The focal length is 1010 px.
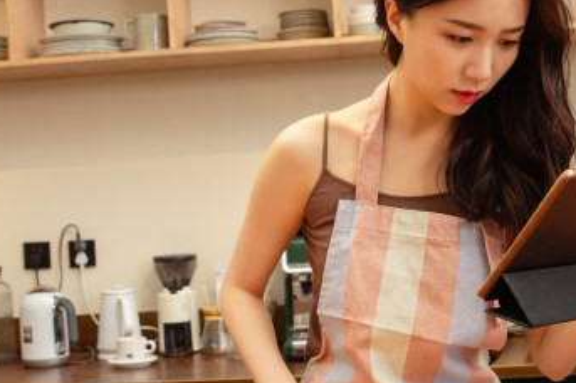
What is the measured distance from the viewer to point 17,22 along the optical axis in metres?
3.04

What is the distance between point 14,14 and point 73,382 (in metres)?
1.12

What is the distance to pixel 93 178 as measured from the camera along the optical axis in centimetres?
334

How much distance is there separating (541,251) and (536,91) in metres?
0.49

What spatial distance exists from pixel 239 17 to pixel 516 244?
2.30 metres

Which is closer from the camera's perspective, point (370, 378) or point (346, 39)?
point (370, 378)

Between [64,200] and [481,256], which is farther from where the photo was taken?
[64,200]

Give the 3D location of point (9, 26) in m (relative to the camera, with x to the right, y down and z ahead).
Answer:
(-0.84, -0.50, 3.05)

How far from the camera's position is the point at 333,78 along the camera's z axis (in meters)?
3.28

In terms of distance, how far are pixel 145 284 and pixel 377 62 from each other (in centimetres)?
105

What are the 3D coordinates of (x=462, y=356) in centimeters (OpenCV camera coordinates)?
(27, 26, 158)

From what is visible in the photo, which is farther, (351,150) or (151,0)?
(151,0)

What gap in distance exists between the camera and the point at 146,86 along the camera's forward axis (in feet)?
10.9

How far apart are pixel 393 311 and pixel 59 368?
163 centimetres

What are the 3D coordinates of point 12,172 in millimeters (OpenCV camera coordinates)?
(-913, -64, 3361)

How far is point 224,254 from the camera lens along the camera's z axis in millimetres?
3315

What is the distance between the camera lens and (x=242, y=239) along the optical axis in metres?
1.65

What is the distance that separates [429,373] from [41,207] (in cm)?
209

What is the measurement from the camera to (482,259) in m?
1.59

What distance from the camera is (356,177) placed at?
63.9 inches

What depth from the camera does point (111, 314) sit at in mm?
3028
